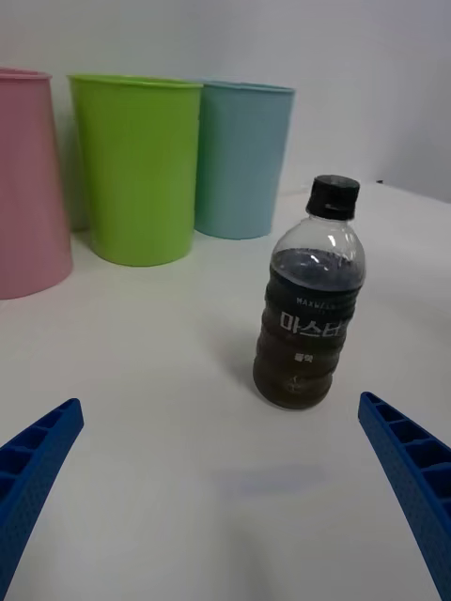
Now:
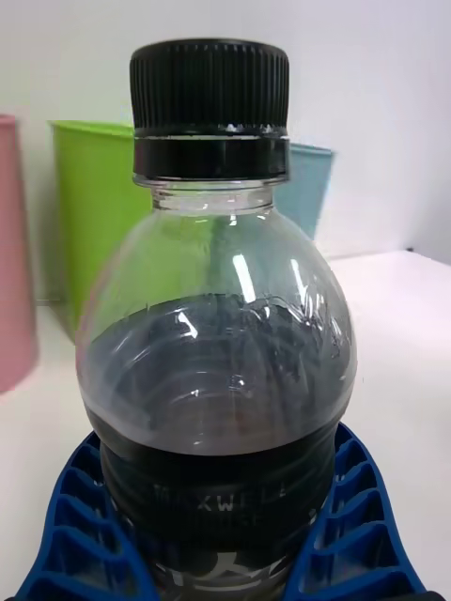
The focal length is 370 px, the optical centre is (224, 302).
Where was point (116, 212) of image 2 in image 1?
[130, 143]
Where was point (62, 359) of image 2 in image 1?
[95, 265]
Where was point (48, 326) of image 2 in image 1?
[78, 245]
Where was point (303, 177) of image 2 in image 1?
[272, 112]
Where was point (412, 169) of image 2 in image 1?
[379, 105]
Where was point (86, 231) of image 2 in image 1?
[108, 160]
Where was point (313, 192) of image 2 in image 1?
[282, 124]
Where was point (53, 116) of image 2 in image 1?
[67, 71]
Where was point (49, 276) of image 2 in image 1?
[73, 208]
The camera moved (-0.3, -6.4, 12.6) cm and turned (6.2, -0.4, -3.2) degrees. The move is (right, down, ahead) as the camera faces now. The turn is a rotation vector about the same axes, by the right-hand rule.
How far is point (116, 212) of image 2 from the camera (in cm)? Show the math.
Match in image 1: (130, 143)
Lens distortion: small
Without the rotation = (130, 143) rotated by (-6.2, 0.4, 3.2) degrees = (144, 184)
Parallax in x = 144 - 116 = 28 px
Pixels from centre = 144 - 224 = -80 px
Depth = (focal length * move right - pixels from centre * move ahead) / parallax = (370 * (-0.3) - (-80) * 12.6) / 28 = (-111 - (-1008)) / 28 = 897 / 28 = 32.0 cm
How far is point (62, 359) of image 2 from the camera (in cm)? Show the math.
Match in image 1: (95, 265)
Lens distortion: small
Without the rotation = (95, 265) rotated by (-6.2, 0.4, 3.2) degrees = (100, 298)
Parallax in y = 298 - 359 = -61 px
Pixels from centre = 298 - 302 = -4 px
Depth = (focal length * move down - pixels from centre * move ahead) / parallax = (370 * (-6.4) - (-4) * 12.6) / (-61) = (-2368 - (-50.4)) / (-61) = -2317.6 / (-61) = 38.0 cm
